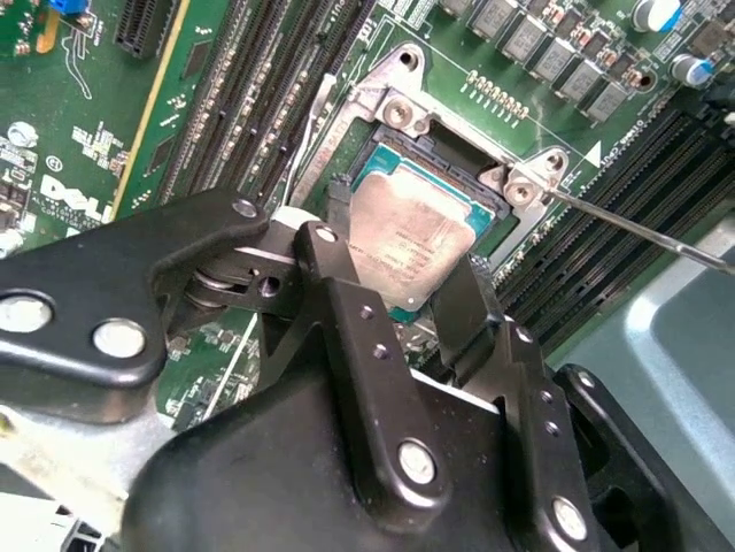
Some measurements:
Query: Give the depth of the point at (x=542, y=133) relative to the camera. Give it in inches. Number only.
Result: 5.5
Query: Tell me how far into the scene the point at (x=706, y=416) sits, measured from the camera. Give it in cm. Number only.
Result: 13.4
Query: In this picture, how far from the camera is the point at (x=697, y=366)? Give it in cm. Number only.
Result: 14.5
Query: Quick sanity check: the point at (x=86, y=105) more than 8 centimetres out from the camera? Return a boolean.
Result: True
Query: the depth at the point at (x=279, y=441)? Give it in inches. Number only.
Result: 2.4
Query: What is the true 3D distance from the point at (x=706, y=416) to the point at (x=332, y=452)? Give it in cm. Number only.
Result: 12.9
